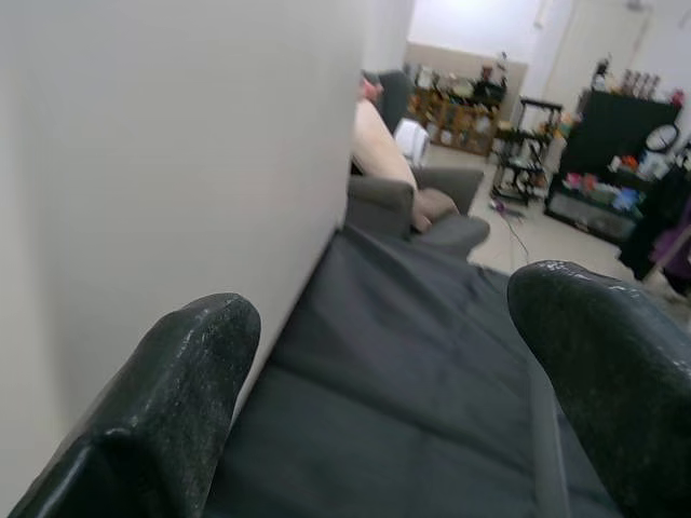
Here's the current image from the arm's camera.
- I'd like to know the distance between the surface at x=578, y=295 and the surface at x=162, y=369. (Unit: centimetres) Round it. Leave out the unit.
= 7
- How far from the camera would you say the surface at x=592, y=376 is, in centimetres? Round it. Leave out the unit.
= 7
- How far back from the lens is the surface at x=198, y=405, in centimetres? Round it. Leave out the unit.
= 7
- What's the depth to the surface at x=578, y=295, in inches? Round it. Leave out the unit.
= 3
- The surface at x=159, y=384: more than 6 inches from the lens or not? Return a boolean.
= False
